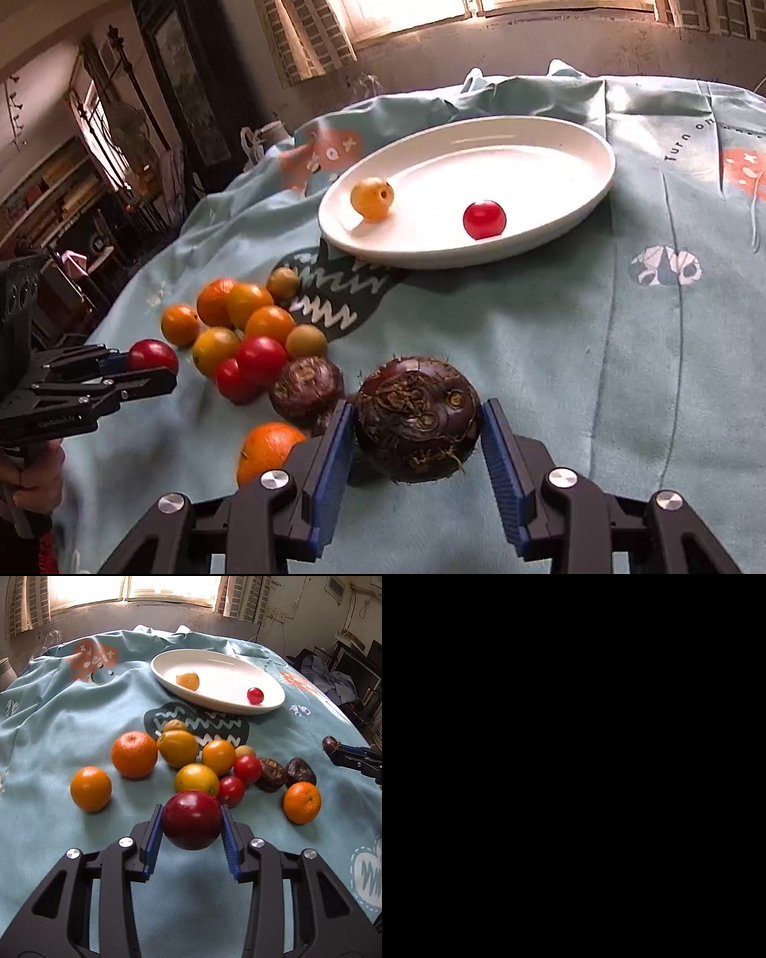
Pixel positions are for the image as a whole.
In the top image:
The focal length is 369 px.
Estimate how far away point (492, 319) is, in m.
0.199
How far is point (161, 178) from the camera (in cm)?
169.9
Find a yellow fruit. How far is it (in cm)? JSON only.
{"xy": [371, 199], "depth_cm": 29.9}
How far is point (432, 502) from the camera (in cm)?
14.2
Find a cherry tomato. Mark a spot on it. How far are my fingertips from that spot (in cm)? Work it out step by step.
Where the fingertips would meet: pixel (424, 418), depth ≈ 12.9 cm
Cherry tomato: pixel (483, 220), depth ≈ 23.2 cm
Ahead = object depth − fingertip depth = 23.2 − 12.9 = 10.3 cm
Right of the fingertips ≈ 4.0 cm
Down from the fingertips ≈ -9.9 cm
Total distance = √(ahead² + right² + down²) = √(10.3² + 4.0² + (-9.9)²) = 14.8 cm
